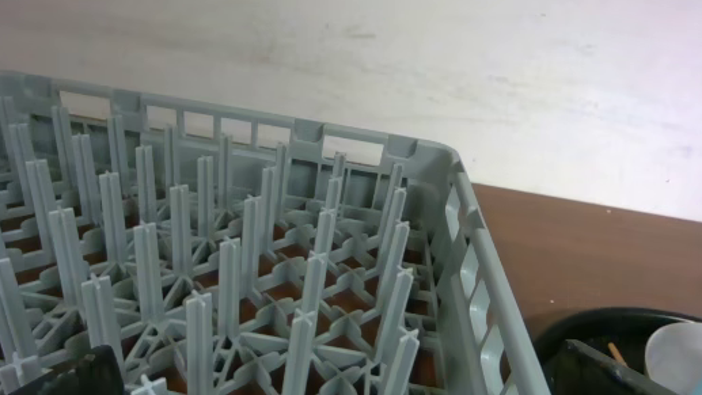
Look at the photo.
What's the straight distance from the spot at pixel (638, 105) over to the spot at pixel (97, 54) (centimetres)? about 70.9 cm
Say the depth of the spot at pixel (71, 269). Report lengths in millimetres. about 275 mm
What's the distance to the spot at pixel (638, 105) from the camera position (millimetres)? about 566 mm
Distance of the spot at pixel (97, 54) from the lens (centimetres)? about 58.4 cm
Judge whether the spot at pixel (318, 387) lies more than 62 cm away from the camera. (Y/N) N
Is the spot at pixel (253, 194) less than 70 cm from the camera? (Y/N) Y
